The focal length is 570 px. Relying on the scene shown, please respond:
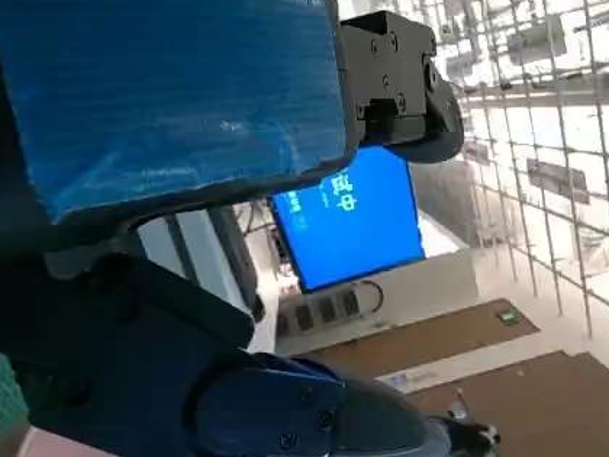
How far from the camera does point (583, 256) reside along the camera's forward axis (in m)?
4.328

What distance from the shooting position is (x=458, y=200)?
563.7 cm

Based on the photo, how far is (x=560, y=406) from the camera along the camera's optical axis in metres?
3.207

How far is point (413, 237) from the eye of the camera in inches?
58.20

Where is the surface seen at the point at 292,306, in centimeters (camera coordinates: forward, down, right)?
(526.4, 72.8, -10.7)

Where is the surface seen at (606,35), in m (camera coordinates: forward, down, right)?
(3.484, -1.211, 1.893)

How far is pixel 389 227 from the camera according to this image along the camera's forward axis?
1.468 meters

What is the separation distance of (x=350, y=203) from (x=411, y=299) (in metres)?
3.858

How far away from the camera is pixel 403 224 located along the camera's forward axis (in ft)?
4.809

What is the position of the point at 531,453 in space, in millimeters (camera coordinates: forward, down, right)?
(2893, 1217, 1228)

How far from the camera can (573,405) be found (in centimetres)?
319.3

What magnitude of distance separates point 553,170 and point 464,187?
48.03 inches

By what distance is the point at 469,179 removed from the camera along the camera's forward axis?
18.389 feet

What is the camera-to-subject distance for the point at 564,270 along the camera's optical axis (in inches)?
182.60
